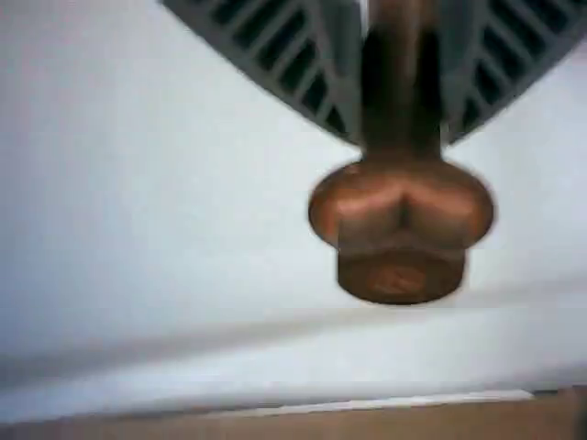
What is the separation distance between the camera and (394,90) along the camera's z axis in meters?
0.08

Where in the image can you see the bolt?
(399, 230)
